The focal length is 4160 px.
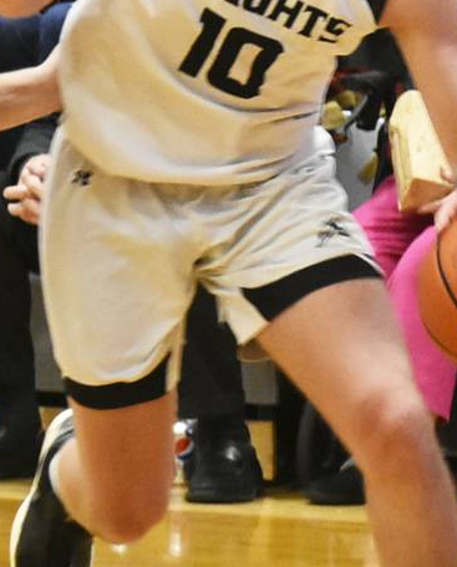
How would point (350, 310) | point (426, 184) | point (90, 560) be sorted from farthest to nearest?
point (426, 184) → point (90, 560) → point (350, 310)

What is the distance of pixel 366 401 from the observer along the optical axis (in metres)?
5.97

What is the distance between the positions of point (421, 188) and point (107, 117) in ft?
12.0

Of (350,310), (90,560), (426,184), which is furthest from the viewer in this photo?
(426,184)

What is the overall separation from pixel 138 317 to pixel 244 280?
0.29 meters

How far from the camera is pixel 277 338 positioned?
6.24m

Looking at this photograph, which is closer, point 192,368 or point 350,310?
point 350,310

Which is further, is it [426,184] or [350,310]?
[426,184]

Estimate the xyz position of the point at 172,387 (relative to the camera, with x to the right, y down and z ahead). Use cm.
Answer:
(-9, 17, 666)

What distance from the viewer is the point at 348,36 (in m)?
6.31

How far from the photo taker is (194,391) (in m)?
10.4

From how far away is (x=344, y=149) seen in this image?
1194 cm

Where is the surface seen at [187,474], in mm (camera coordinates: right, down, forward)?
(-105, 486, 10586)

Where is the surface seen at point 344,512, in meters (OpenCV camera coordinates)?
(0.28, 0.56, 10.14)

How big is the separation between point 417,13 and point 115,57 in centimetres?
47

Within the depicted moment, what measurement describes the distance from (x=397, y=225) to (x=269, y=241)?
4519 mm

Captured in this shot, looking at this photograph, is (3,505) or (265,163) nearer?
(265,163)

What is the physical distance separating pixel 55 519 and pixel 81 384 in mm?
669

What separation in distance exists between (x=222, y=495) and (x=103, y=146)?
3874 mm

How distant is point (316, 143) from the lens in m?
6.74

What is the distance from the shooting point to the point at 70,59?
6513 mm

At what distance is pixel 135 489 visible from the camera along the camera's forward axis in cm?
680

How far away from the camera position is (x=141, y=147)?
6.42 metres
